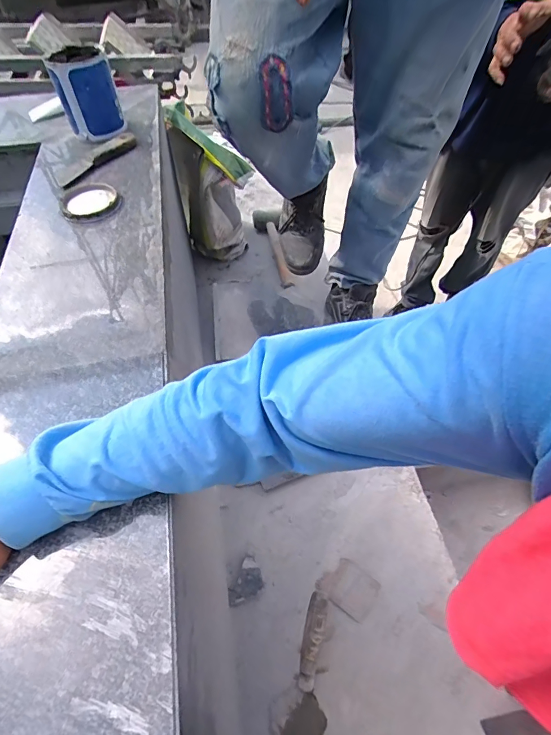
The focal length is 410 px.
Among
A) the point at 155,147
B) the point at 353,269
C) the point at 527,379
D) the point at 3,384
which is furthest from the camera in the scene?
the point at 353,269

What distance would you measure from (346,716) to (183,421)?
0.593 m

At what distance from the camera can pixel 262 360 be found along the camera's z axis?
12.27 inches

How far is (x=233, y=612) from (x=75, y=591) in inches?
17.37

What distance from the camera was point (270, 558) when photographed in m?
0.734

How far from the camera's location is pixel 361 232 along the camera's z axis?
799 mm

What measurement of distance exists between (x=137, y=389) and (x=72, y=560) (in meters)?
0.167

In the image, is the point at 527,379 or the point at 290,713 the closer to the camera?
the point at 527,379

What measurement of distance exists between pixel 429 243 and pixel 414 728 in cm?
143.9

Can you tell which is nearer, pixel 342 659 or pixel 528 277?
pixel 528 277

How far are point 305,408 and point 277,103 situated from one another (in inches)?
15.90

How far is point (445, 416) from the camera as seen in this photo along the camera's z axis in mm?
228

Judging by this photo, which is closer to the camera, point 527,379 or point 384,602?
point 527,379

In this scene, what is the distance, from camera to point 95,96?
73.8 cm

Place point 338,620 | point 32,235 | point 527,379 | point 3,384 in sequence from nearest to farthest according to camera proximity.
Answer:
point 527,379 < point 3,384 < point 32,235 < point 338,620

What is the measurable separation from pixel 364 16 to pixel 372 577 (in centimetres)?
85.2

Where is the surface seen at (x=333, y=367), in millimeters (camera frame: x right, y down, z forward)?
(40, 1, 281)

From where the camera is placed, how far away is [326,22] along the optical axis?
51.7 centimetres

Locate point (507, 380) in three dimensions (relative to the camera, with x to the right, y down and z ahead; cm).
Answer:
(11.0, 0.6, 19.6)

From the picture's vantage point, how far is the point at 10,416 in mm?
419

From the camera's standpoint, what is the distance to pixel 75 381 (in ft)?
1.433

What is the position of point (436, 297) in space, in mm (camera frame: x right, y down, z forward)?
(754, -324, 1934)

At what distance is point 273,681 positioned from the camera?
62.6 centimetres
